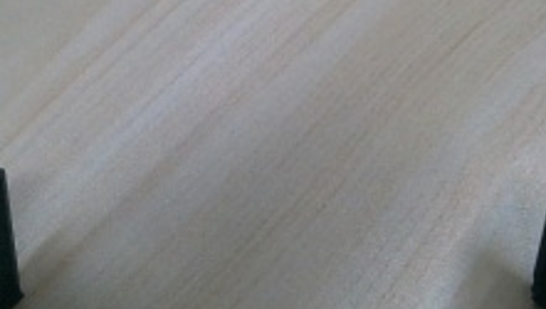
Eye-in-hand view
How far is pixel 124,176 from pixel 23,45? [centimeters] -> 4.2 cm.
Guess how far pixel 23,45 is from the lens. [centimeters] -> 11.8 cm.
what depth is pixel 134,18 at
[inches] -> 4.9 in.
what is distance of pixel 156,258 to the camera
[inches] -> 3.9 in.
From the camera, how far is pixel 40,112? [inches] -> 4.4 in.
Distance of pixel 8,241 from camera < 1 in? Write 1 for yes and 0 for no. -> 0
